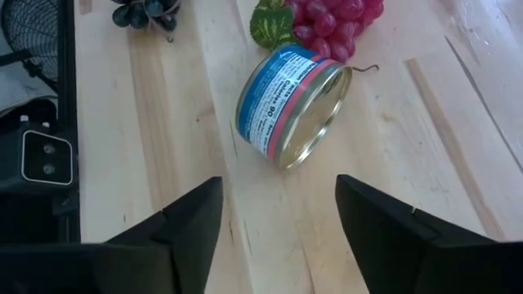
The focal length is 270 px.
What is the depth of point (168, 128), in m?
0.25
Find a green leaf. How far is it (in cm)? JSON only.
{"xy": [274, 27], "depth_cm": 22.4}
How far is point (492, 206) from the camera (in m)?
0.20
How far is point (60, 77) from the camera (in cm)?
28.4
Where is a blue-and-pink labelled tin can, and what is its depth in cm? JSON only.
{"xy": [292, 104], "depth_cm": 15.4}
